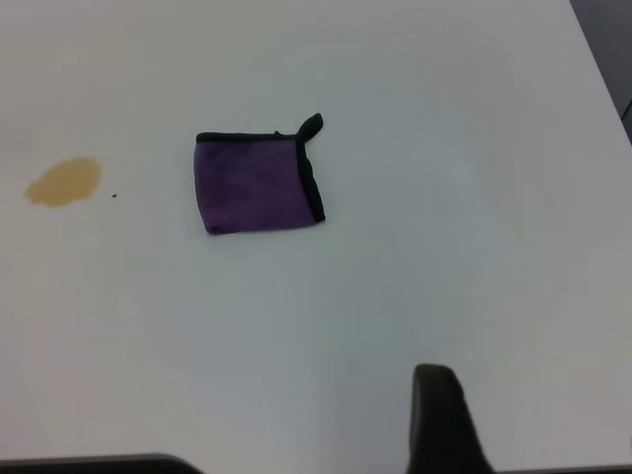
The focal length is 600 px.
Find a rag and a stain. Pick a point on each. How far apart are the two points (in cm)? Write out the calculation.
Rag: at (257, 185), depth ≈ 58.0 cm
Stain: at (64, 183), depth ≈ 59.2 cm
Offset in the image plane ≈ 18.9 cm
Depth offset = 59.2 - 58.0 = 1.2 cm
Total distance = sqrt(offset in the image plane^2 + depth offset^2) = sqrt(18.9^2 + 1.2^2) = 18.9 cm
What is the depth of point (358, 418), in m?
0.469
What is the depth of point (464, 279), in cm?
53.3
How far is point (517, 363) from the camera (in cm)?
49.2
